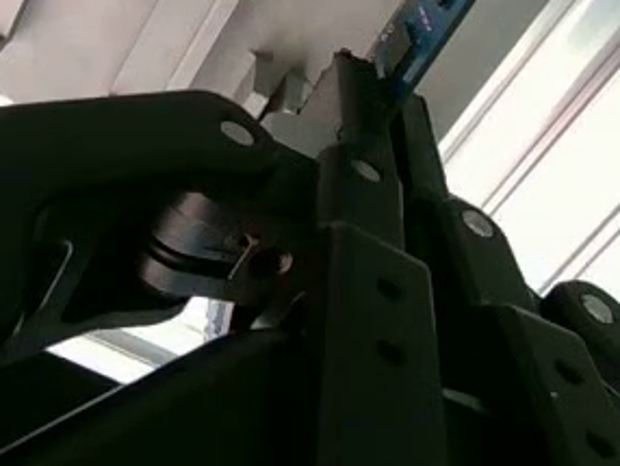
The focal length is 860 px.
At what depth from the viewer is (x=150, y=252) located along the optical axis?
0.113m

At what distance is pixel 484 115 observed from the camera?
0.252 meters

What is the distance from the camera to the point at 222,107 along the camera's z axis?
0.396ft

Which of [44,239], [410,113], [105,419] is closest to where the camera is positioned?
[105,419]

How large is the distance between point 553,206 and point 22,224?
0.213m

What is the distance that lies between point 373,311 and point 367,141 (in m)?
0.052

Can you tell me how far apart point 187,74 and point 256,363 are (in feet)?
0.501

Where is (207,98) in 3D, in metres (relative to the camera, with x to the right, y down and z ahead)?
(-0.015, -0.019, 0.121)

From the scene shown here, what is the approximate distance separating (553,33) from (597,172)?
0.161 ft

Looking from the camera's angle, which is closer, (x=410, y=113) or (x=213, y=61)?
(x=410, y=113)

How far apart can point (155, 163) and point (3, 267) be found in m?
0.028

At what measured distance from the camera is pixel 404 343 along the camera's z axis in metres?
0.090

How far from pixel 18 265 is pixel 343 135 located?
69 mm

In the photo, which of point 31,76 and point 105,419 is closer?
point 105,419

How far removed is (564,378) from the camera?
99mm

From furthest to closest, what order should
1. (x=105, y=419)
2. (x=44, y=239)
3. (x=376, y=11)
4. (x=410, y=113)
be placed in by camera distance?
(x=376, y=11) → (x=410, y=113) → (x=44, y=239) → (x=105, y=419)

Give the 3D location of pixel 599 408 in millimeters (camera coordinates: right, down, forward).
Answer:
(31, 19, 94)

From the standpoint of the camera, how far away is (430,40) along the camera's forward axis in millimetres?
157

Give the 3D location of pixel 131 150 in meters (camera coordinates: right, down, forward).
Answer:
(-0.021, -0.010, 0.103)

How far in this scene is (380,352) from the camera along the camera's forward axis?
3.49 inches

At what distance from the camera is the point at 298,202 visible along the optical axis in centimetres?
11.9

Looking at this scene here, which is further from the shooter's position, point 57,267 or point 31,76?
point 31,76

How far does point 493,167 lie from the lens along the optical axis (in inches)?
10.33
